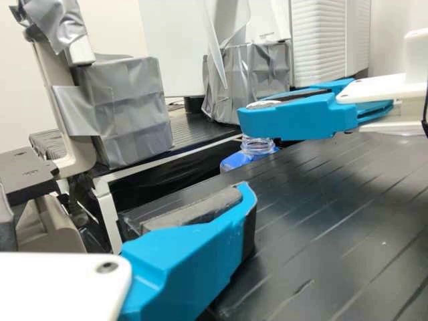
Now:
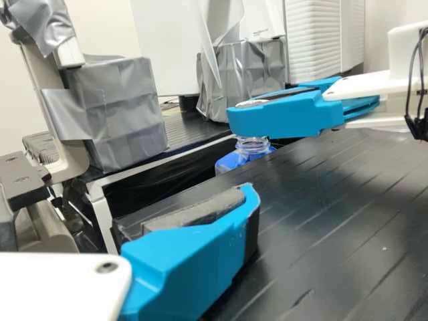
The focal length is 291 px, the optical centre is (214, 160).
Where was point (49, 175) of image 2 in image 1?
[57, 169]
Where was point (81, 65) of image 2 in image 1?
[91, 63]
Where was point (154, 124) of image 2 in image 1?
[160, 122]
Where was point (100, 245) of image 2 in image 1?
[105, 239]
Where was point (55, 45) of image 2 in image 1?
[67, 42]
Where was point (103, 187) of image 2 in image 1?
[109, 183]
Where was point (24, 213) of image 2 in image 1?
[31, 206]
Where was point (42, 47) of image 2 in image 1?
[54, 44]
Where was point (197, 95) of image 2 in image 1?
[202, 97]
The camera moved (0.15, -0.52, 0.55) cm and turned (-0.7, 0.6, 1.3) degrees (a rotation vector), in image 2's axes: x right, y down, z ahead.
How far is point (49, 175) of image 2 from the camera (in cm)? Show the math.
Match in image 1: (57, 169)
Lens distortion: small
Without the rotation = (57, 169) rotated by (0.7, -0.6, -1.3) degrees = (53, 169)
Disparity in y = 169 - 175 = -6 px, too small to triangulate
Estimated depth ≈ 30.4 cm
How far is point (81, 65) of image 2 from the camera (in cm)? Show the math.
Match in image 1: (91, 63)
Lens distortion: small
Without the rotation = (91, 63) rotated by (0.7, -0.6, -1.3) degrees = (85, 61)
Disparity in x = 85 - 81 = 4 px, too small to triangulate
Estimated depth ≈ 28.8 cm
